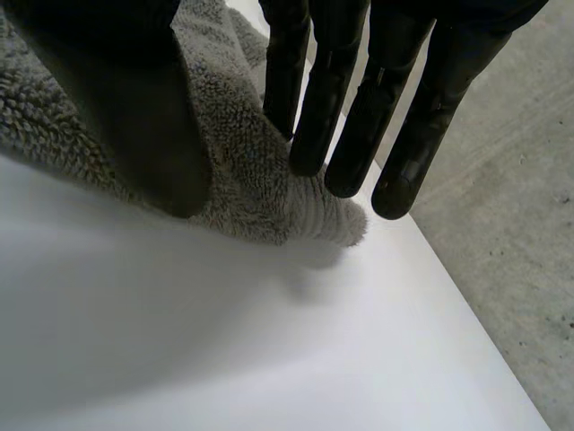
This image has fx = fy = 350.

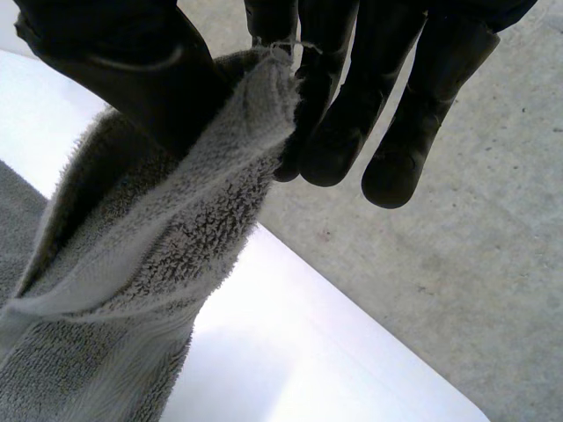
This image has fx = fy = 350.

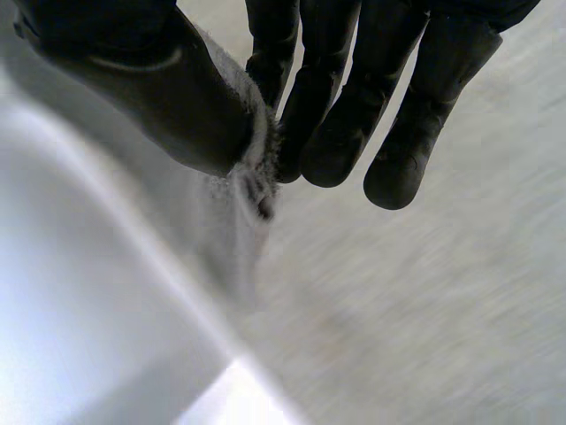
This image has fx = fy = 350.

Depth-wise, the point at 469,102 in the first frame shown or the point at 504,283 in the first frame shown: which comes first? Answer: point at 504,283 in the first frame shown
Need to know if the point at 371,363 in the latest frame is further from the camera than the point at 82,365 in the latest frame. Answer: Yes.
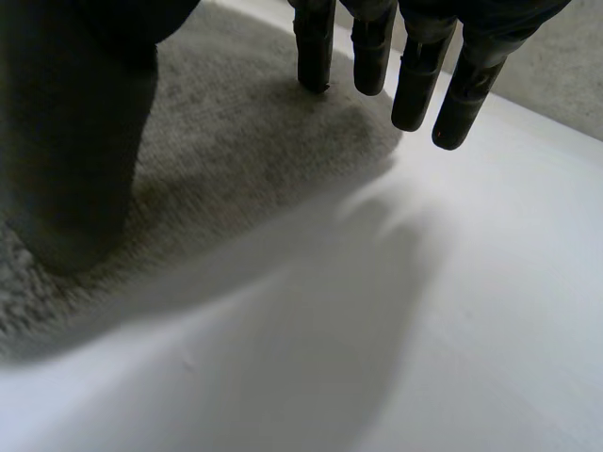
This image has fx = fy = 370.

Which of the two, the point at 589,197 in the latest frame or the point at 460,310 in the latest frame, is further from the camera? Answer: point at 589,197 in the latest frame
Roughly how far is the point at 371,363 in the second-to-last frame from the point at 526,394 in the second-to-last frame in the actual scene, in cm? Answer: 20.9
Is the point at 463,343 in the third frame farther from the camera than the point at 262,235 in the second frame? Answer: No.
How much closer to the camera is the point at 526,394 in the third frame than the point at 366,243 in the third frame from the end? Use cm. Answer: 19.2
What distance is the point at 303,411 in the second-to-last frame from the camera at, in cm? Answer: 56.8
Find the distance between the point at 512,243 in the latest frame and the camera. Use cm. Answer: 34.8
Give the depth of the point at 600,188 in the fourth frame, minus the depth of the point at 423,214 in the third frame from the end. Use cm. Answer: -17.9
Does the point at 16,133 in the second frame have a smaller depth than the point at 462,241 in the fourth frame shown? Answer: No.
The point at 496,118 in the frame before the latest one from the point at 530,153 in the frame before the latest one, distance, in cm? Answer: 6.6
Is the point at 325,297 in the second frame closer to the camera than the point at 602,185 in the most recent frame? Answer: No.
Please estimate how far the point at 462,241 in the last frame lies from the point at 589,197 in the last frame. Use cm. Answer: 22.6
